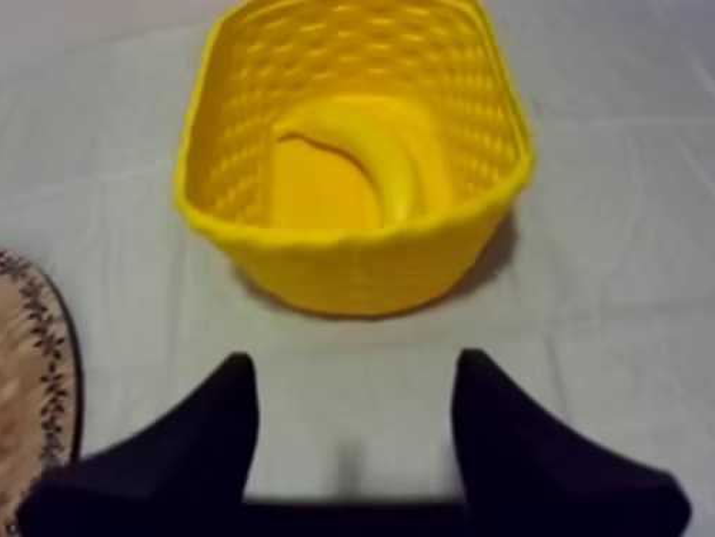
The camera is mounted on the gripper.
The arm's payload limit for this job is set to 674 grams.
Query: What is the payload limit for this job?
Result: 674 grams
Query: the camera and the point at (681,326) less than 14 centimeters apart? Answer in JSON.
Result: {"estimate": false}
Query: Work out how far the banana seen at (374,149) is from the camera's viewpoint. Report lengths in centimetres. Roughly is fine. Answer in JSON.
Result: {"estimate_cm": 39}
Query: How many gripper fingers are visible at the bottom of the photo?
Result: Two
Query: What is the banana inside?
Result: A yellow basket
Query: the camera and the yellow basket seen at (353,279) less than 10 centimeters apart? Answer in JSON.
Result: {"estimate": false}
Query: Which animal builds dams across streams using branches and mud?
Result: The beaver
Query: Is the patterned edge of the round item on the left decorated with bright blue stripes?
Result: No, its edge has a dark floral-looking pattern.
